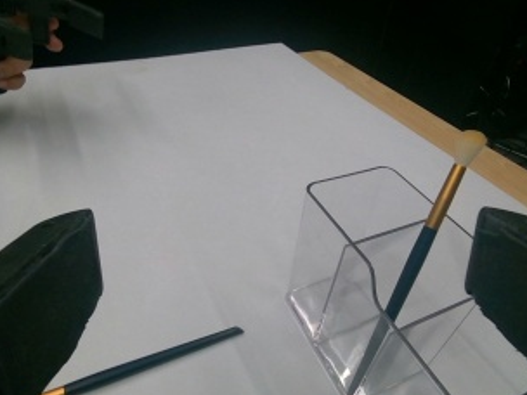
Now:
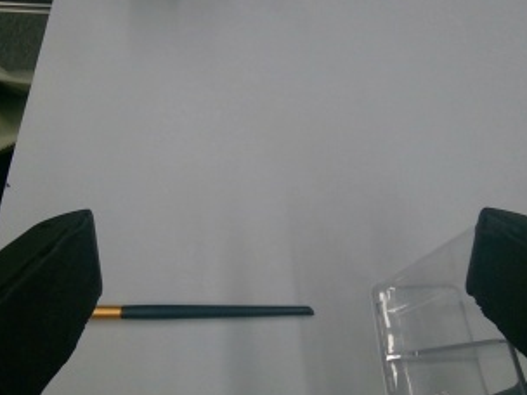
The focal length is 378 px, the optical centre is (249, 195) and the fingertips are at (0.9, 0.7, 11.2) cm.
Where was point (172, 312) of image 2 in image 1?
[114, 373]
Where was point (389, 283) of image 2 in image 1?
[292, 283]
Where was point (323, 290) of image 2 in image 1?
[245, 311]
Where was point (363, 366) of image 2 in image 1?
[297, 357]
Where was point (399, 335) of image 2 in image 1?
[317, 322]
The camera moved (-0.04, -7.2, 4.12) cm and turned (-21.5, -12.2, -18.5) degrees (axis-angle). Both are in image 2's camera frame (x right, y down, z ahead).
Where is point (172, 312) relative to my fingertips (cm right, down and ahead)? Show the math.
Match in image 1: (114, 373)
Lens distortion: small
Without the rotation = (114, 373) rotated by (21.5, 12.2, 18.5) degrees = (184, 184)
Parallax in y = 184 - 312 = -128 px
Pixels from centre = 184 - 195 = -11 px
Depth = (focal length * move down - pixels from centre * move ahead) / parallax = (378 * (-7.2) - (-11) * 4.12) / (-128) = (-2721.6 - (-45.32)) / (-128) = -2676.28 / (-128) = 20.9 cm
Right of the camera = (x - centre x) * depth / focal length = (172 - 249) * 20.9 / 378 = -4.3 cm
Down from the camera = (y - centre y) * depth / focal length = (312 - 195) * 20.9 / 378 = 6.5 cm
From the fingertips = (right, down, depth) - fingertips = (-4.3, 6.5, 20.9) - (0.9, 0.7, 11.2) = (-5.2, 5.8, 9.7) cm
Between the fingers? no
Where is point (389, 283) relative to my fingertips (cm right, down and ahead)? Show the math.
Match in image 1: (292, 283)
Lens distortion: small
Without the rotation = (292, 283) rotated by (21.5, 12.2, 18.5) degrees = (366, 164)
Parallax in y = 164 - 283 = -119 px
Pixels from centre = 164 - 195 = -31 px
Depth = (focal length * move down - pixels from centre * move ahead) / parallax = (378 * (-7.2) - (-31) * 4.12) / (-119) = (-2721.6 - (-127.72)) / (-119) = -2593.88 / (-119) = 21.8 cm
Right of the camera = (x - centre x) * depth / focal length = (389 - 249) * 21.8 / 378 = 8.1 cm
Down from the camera = (y - centre y) * depth / focal length = (283 - 195) * 21.8 / 378 = 5.1 cm
From the fingertips = (right, down, depth) - fingertips = (8.1, 5.1, 21.8) - (0.9, 0.7, 11.2) = (7.2, 4.4, 10.6) cm
Between the fingers? no
